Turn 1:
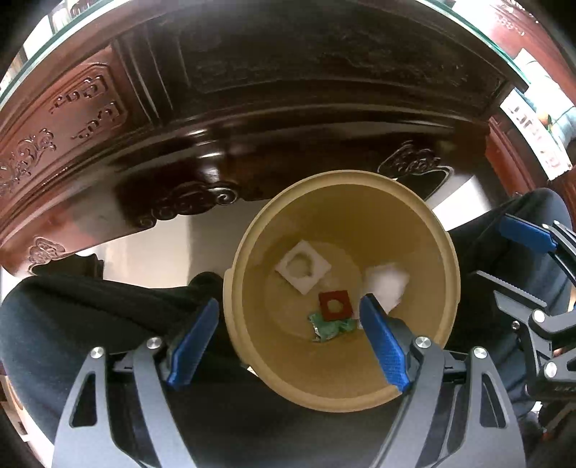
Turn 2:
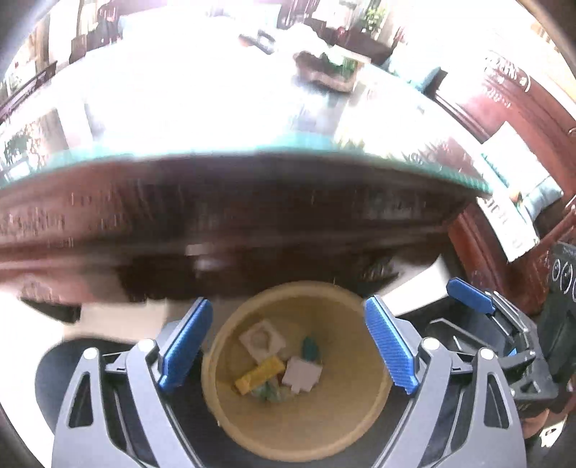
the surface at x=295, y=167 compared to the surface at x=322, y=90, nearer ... surface at x=295, y=167
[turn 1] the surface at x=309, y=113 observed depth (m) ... 0.188
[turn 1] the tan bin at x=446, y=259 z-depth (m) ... 0.242
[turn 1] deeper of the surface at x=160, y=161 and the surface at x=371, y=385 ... surface at x=371, y=385
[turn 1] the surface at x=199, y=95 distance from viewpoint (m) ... 0.142
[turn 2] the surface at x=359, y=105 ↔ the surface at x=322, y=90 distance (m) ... 0.046
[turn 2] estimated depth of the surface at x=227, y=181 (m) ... 0.167
